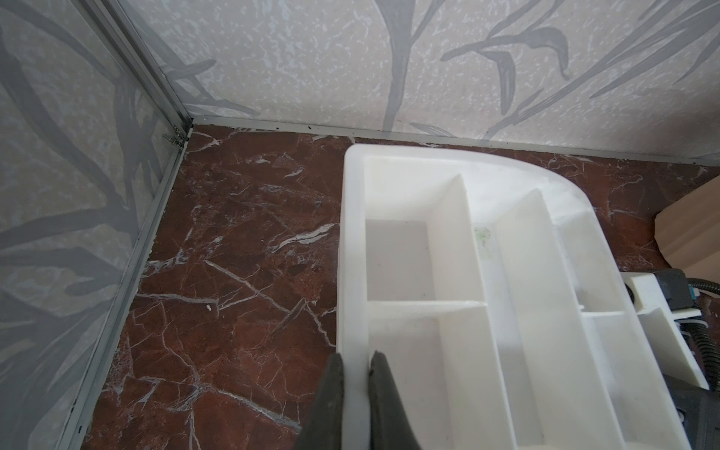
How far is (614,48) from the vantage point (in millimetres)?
367

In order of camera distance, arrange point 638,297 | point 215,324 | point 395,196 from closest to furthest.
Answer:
point 395,196 → point 638,297 → point 215,324

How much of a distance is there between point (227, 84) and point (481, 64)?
0.412 metres

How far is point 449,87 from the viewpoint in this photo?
0.422m

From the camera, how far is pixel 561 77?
1.330 ft

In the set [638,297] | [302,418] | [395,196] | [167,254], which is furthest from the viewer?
[167,254]

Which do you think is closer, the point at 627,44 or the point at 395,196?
the point at 395,196

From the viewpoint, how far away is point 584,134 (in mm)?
504

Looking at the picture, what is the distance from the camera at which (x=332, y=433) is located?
0.062m

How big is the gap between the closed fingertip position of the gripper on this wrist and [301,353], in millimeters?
262

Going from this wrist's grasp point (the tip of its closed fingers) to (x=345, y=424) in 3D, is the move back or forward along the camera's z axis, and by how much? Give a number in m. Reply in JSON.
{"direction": "back", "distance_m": 0.017}

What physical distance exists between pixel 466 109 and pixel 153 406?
60.8 cm

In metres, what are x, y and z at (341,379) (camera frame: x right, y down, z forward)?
(-0.005, 0.047, 0.081)

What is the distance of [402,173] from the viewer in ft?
0.493

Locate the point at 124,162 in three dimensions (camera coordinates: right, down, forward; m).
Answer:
(-0.354, -0.086, 0.380)

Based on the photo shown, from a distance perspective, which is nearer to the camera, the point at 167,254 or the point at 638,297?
the point at 638,297

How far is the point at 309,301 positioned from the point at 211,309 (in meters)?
0.128

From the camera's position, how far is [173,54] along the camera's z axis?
0.379m

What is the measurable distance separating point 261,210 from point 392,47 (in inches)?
11.88

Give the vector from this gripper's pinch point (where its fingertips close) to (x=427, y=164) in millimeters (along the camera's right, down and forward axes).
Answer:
(40, -82, 51)

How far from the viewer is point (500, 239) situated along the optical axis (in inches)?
7.25

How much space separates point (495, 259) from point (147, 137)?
1.753ft

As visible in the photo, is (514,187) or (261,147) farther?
(261,147)

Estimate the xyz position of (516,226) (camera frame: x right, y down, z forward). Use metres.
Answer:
(0.109, 0.002, 0.175)

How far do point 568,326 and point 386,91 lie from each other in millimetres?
400

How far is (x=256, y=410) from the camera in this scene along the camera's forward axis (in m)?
0.296

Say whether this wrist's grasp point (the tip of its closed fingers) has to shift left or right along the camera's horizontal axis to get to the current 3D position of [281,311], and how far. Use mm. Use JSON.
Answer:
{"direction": "left", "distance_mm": 105}
